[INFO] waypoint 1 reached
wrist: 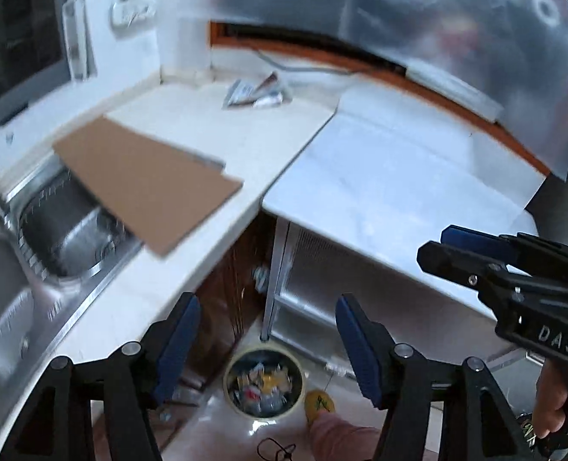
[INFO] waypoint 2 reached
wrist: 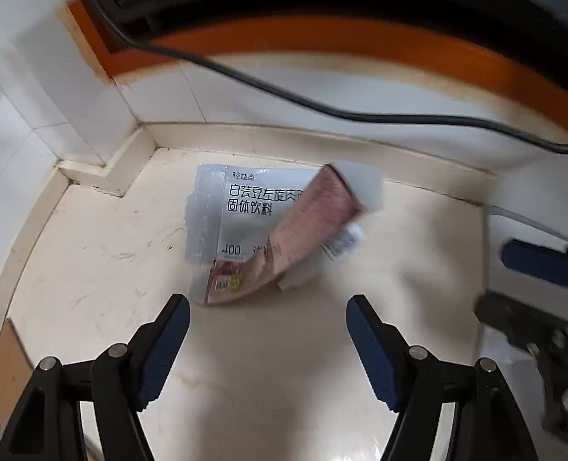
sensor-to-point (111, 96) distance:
203 mm.
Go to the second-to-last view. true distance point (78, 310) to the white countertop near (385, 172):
525 mm.
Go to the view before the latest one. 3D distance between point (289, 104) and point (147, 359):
627 mm.
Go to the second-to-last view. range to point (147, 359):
67 mm.
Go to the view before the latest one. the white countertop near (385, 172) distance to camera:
454 mm.
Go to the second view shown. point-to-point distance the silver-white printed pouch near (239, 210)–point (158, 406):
168 mm.
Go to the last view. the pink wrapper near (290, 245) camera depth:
164 mm.
